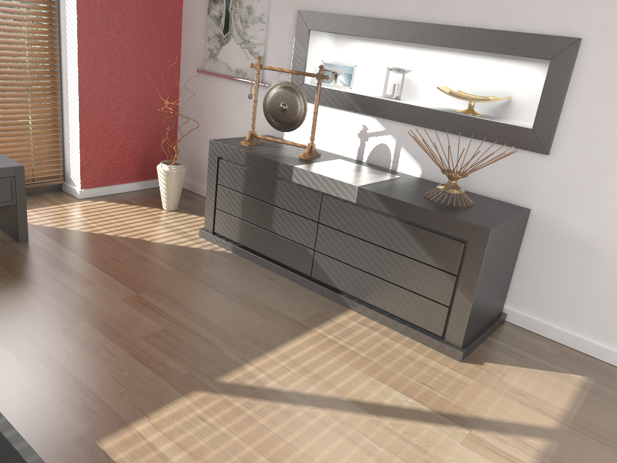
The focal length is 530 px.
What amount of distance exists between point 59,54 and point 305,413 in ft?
9.50

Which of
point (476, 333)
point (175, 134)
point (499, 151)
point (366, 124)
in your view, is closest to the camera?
point (476, 333)

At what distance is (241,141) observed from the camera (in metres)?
3.16

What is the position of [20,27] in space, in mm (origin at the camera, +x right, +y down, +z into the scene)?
(-1768, -1251, 3277)

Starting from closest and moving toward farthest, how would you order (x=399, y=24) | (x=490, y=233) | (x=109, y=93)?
(x=490, y=233)
(x=399, y=24)
(x=109, y=93)

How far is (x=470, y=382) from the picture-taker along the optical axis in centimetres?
218

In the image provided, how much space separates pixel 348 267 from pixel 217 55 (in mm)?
1926

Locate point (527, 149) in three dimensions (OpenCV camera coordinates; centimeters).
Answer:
(103, -39, 251)

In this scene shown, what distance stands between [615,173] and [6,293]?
2726mm

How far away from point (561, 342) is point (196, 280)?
1.82 meters

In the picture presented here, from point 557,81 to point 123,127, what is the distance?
9.13ft

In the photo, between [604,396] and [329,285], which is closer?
[604,396]

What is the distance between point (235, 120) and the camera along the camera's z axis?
12.2 feet

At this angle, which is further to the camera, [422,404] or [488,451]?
[422,404]

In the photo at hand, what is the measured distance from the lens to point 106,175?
12.4 feet

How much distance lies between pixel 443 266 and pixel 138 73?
2.60 meters

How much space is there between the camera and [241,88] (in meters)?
3.62

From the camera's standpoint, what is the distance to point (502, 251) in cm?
235

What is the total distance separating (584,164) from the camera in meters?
2.38

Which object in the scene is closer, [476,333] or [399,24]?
[476,333]

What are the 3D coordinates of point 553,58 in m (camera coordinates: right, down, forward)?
(1.08, -0.76, 2.36)

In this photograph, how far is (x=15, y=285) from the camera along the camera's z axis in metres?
2.45

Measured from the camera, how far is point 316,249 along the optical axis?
273 centimetres
